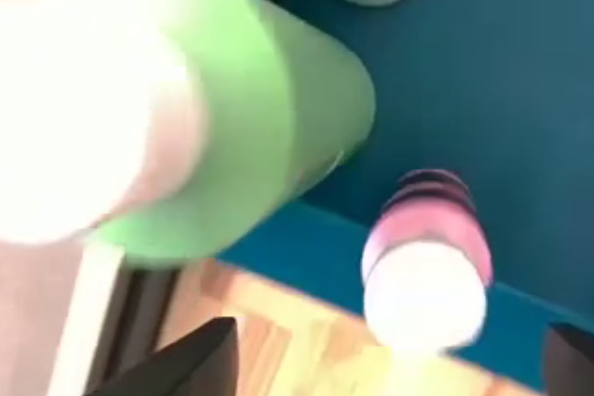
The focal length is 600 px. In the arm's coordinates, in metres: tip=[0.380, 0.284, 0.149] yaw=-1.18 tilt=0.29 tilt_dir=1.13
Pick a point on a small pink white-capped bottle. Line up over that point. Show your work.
Small pink white-capped bottle: pixel (425, 256)
Spot straight below the gripper: (405, 314)
Error right in the picture ≈ 0.004 m
Error up in the picture ≈ 0.013 m
Picture right, in the arm's axes = (cos(yaw), sin(yaw)) = (cos(-1.18), sin(-1.18)) = (0.381, -0.925)
Picture up, in the arm's axes = (-sin(yaw), cos(yaw)) = (0.925, 0.381)
Move = error right × picture right + error up × picture up = 0.004 × (0.381, -0.925) + 0.013 × (0.925, 0.381) = (0.014, 0.001) m
New position = tip + move = (0.380, 0.284) + (0.014, 0.001) = (0.394, 0.285) m
Length of the move = √(0.014² + 0.001²) = 0.014 m
Lined up already (within 0.02 m)? 0.014 < 0.02, so yes
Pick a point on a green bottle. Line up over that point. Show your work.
Green bottle: pixel (138, 105)
Spot straight below the gripper: (405, 314)
Error right in the picture ≈ -0.024 m
Error up in the picture ≈ 0.040 m
Picture right, in the arm's axes = (cos(yaw), sin(yaw)) = (cos(-1.18), sin(-1.18)) = (0.381, -0.925)
Picture up, in the arm's axes = (-sin(yaw), cos(yaw)) = (0.925, 0.381)
Move = error right × picture right + error up × picture up = -0.024 × (0.381, -0.925) + 0.040 × (0.925, 0.381) = (0.028, 0.037) m
New position = tip + move = (0.380, 0.284) + (0.028, 0.037) = (0.408, 0.321) m
Length of the move = √(0.028² + 0.037²) = 0.046 m
Lined up already (within 0.02 m)? 0.046 ≥ 0.02, so no
